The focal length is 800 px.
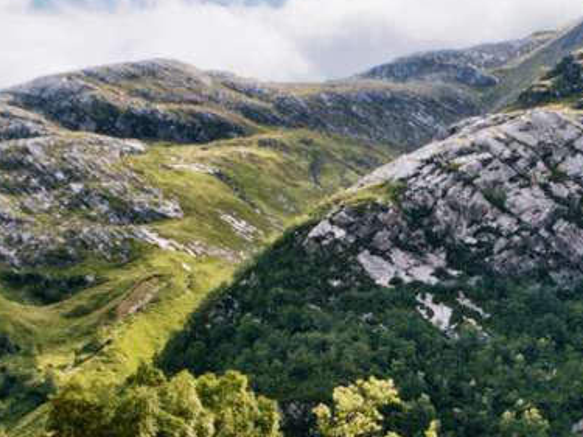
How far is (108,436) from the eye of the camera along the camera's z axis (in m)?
62.2

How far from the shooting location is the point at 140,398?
62770mm

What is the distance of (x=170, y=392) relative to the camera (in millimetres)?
69014

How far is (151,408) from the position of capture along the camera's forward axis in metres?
62.7

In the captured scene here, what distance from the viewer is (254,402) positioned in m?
79.4

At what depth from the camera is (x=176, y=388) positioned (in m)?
69.6
